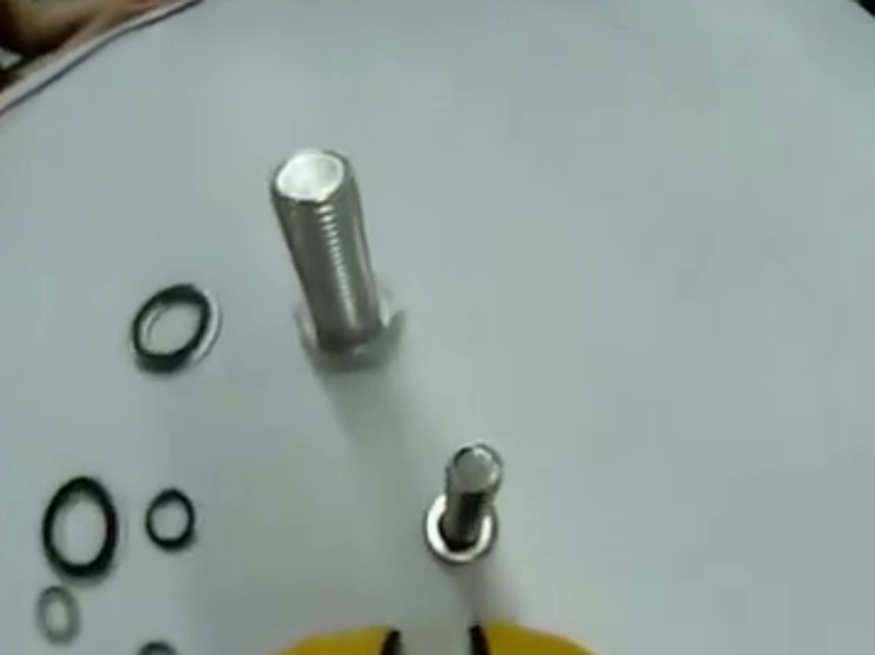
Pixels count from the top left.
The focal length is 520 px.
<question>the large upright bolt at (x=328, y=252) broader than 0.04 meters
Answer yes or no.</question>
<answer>No</answer>
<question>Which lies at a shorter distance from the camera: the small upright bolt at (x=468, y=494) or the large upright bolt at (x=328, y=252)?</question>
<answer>The small upright bolt</answer>
